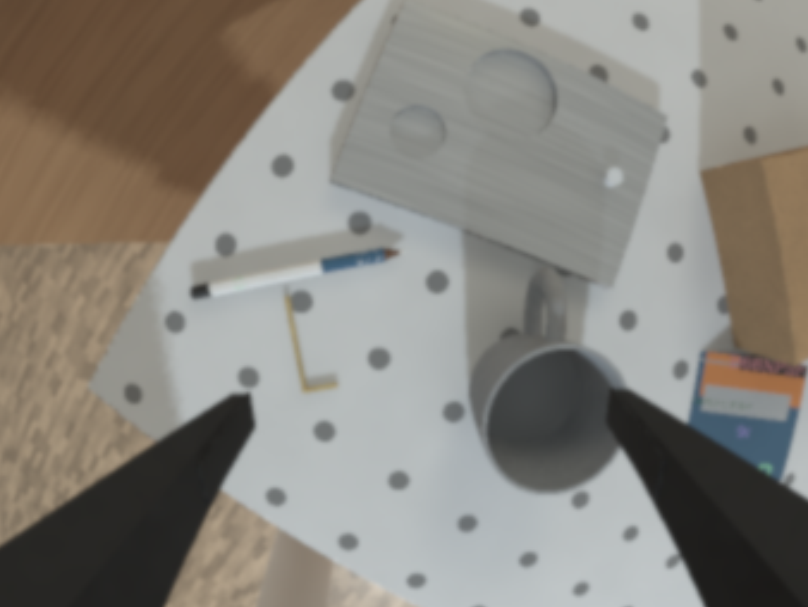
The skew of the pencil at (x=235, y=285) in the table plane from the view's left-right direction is 10°.
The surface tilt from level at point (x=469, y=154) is 0°.
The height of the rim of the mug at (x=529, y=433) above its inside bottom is 2 in.
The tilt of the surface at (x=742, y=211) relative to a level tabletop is 90°.
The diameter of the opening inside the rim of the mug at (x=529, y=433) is 3 in.
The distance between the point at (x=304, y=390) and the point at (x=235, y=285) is 3 in.
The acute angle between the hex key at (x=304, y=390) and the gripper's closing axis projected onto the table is 82°.
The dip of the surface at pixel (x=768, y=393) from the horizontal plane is 24°.
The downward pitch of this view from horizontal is 83°.
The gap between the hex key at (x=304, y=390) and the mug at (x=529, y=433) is 3 in.
